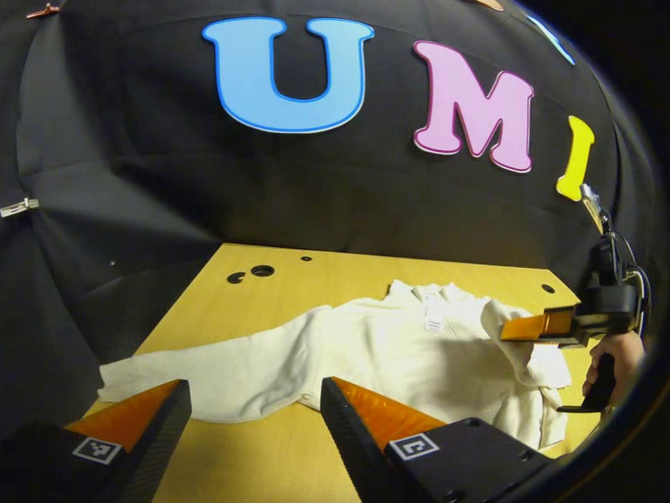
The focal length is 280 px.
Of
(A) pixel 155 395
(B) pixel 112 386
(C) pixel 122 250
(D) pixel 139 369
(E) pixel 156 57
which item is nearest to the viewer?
(A) pixel 155 395

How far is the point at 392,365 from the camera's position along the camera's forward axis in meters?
0.382

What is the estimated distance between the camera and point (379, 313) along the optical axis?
1.640ft

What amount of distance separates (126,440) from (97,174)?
0.716 meters

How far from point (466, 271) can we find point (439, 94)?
51.6cm

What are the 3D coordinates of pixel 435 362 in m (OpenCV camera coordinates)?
(0.176, 0.193, 0.399)

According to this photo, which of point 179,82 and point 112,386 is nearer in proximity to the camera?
point 112,386

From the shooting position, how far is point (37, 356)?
297 mm

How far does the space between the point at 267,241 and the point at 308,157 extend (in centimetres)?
28.1

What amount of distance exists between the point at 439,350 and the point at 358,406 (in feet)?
1.213

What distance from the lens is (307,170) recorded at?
22.95 inches

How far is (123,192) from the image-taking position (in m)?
0.533

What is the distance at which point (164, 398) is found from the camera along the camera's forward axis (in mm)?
99

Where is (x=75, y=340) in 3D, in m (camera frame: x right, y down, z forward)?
(-0.606, 0.254, 0.418)

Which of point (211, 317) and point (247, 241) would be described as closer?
point (211, 317)

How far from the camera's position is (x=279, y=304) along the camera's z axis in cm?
51.9

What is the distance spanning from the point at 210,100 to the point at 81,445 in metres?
0.624

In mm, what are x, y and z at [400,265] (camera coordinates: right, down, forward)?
(175, 41, 724)

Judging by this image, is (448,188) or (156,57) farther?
(448,188)

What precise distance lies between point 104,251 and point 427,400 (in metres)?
0.790

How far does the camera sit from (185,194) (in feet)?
1.945

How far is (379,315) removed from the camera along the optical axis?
493 millimetres

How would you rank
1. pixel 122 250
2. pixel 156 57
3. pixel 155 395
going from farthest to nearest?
pixel 122 250, pixel 156 57, pixel 155 395
